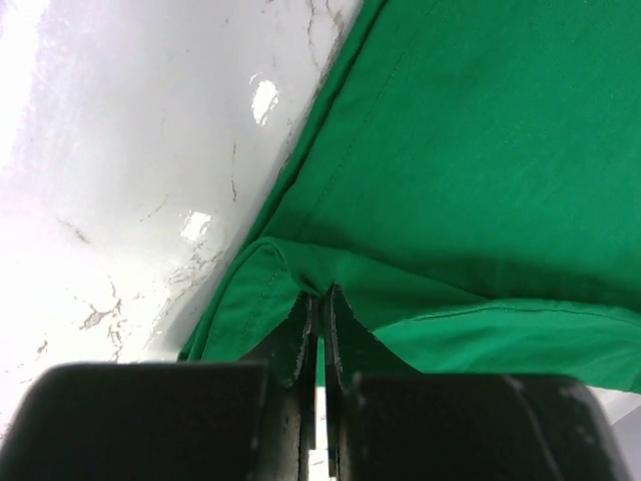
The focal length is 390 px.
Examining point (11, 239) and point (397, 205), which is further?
point (397, 205)

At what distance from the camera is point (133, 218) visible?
4.95 inches

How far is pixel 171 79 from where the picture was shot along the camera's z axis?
104mm

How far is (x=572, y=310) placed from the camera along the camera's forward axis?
0.842ft

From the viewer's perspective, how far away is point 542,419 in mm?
31

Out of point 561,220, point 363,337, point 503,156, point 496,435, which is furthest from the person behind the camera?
point 561,220

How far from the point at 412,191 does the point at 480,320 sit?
0.354ft

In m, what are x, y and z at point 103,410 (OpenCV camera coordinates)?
(-0.018, 0.014, 0.032)

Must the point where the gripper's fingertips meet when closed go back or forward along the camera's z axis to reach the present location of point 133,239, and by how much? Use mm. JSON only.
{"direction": "back", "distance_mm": 19}

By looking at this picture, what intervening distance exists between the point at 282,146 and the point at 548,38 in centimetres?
10.0

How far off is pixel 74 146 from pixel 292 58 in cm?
6.5

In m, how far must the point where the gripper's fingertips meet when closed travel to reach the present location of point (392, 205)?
0.047

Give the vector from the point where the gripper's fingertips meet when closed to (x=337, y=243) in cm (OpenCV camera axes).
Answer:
(0.6, -1.8, 1.7)

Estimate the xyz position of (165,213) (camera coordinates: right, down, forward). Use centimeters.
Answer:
(-5.3, -0.9, 12.8)

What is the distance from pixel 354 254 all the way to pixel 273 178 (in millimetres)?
57

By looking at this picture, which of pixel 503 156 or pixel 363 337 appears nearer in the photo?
pixel 363 337

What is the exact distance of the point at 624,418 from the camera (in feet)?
2.414

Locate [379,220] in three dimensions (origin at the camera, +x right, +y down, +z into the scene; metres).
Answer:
(0.023, -0.009, 0.167)

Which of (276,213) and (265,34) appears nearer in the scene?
(265,34)

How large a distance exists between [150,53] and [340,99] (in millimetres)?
55

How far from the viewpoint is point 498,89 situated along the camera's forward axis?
144mm

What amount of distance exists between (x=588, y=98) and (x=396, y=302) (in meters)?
0.122

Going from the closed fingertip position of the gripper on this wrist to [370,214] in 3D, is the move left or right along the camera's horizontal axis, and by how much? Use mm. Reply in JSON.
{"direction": "right", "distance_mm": 20}

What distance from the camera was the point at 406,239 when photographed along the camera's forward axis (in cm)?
18.1

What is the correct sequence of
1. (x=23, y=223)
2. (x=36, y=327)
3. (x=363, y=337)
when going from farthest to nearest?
(x=36, y=327) > (x=23, y=223) > (x=363, y=337)

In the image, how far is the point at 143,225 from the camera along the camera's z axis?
129 mm

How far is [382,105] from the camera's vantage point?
132 mm
